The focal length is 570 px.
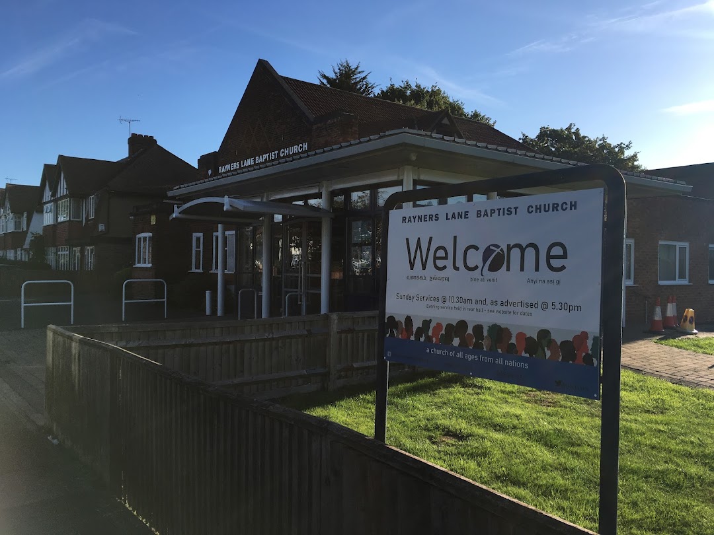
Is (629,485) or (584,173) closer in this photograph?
(584,173)

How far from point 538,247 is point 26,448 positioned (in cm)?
530

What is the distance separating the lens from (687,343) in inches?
483

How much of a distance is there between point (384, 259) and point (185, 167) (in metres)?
38.0

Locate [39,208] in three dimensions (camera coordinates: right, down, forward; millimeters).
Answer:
(-29587, -5511, 53125)

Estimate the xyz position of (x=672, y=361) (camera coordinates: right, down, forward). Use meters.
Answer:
(5.48, 1.64, 9.92)

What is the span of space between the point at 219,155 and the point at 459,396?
20.0 m

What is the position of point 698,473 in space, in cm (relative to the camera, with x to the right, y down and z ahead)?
(274, 166, 458)

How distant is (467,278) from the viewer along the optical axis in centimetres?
311

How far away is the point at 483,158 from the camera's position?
936cm

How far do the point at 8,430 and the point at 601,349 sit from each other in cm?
612

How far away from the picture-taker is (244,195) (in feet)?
50.5

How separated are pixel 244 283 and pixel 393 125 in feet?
26.0

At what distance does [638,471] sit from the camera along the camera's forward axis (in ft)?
15.2

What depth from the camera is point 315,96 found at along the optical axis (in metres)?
22.2

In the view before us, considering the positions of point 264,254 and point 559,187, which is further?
point 264,254

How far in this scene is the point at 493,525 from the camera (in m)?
1.88

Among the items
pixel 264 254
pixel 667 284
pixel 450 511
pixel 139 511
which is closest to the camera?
pixel 450 511

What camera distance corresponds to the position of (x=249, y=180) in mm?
12641

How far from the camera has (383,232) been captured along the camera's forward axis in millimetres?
3729

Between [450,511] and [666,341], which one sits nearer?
[450,511]

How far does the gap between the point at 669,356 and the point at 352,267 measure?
6.15 metres

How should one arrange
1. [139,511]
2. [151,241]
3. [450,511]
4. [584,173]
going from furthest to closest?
1. [151,241]
2. [139,511]
3. [584,173]
4. [450,511]
